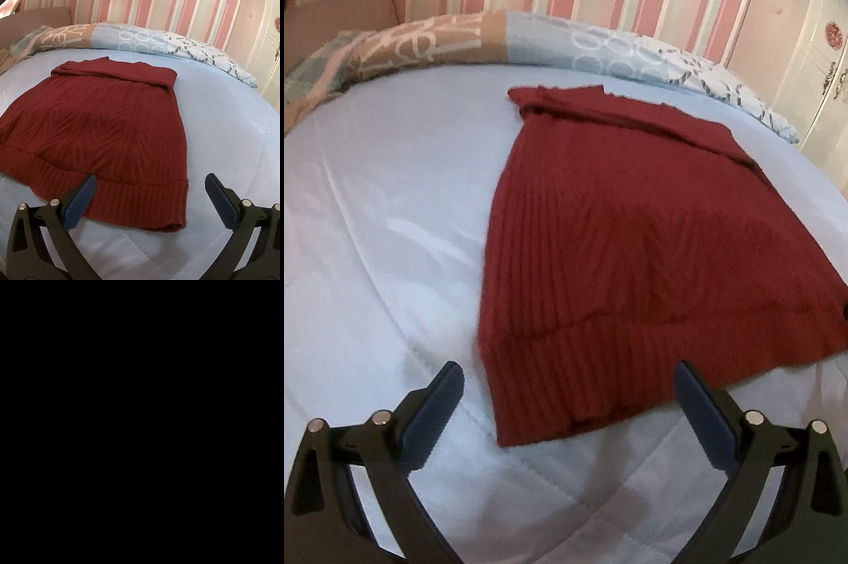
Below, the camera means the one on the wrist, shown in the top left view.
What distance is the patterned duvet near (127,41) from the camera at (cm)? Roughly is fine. Depth: 64 centimetres.
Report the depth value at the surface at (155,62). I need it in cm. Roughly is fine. 55 centimetres, roughly.
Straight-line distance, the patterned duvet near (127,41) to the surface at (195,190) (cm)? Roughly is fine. Straight line: 83 centimetres.
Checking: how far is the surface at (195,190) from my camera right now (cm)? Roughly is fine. The depth is 16 centimetres.
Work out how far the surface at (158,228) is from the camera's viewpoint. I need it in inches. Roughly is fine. The camera is 5 inches from the surface at (158,228).
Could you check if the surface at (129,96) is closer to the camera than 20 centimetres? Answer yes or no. no
